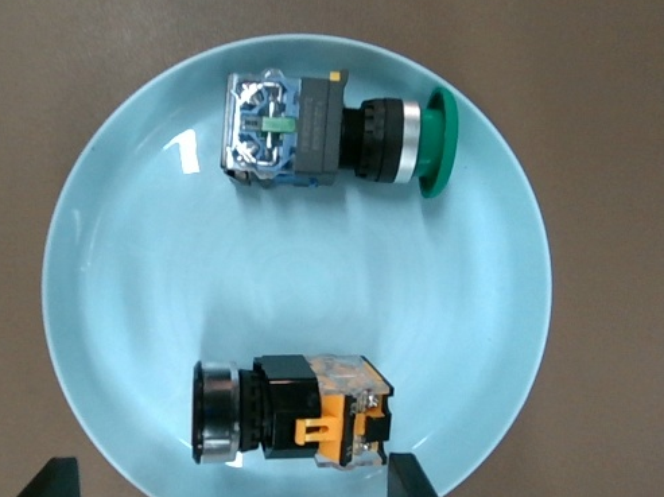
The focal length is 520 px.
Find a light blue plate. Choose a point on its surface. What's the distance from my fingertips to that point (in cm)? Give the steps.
Where the fingertips would meet: at (236, 465), depth ≈ 16.4 cm
Light blue plate: at (177, 266), depth ≈ 20.3 cm
Forward = object depth - fingertip depth = 20.3 - 16.4 = 3.9 cm
Right of the fingertips ≈ -2.6 cm
Down from the fingertips ≈ -6.3 cm
Distance = sqrt(forward^2 + right^2 + down^2) = sqrt(3.9^2 + (-2.6)^2 + (-6.3)^2) = 7.9 cm
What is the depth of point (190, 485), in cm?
19.8
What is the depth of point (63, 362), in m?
0.189
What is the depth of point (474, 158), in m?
0.194
